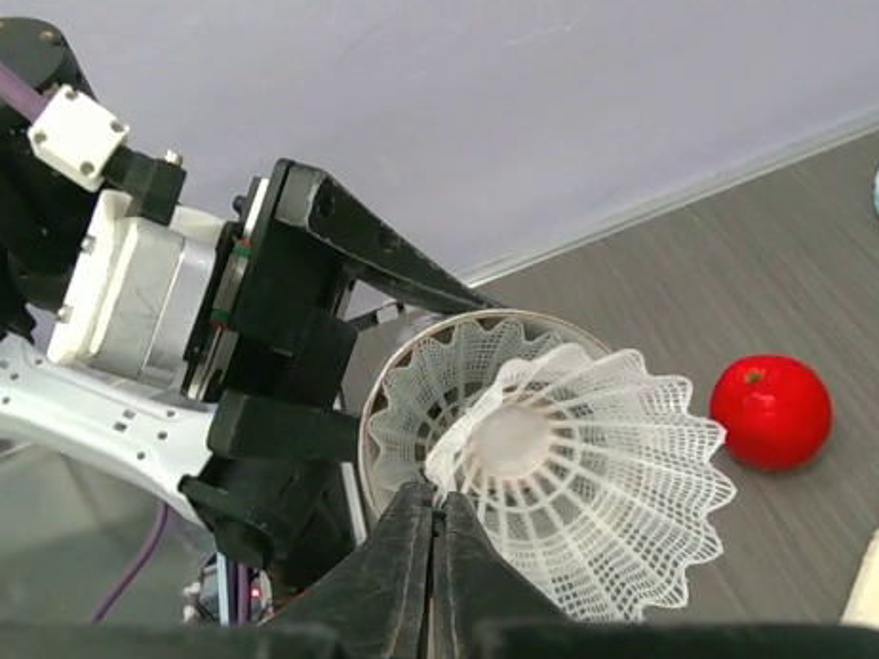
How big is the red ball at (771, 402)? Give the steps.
Actual size ≈ 7.6 cm
Opposite edges: (771, 355), (771, 469)
Size in pixels = 469 − 355 = 114 px
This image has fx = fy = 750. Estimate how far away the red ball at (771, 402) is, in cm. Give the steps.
Depth = focal length × actual size ÷ size in pixels = 750 × 7.6 ÷ 114 = 50.0 cm
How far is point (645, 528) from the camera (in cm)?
16.9
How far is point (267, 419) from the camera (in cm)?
25.2
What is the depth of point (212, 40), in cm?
58.3
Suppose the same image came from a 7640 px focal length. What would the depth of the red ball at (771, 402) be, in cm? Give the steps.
Depth = focal length × actual size ÷ size in pixels = 7640 × 7.6 ÷ 114 = 509.3 cm
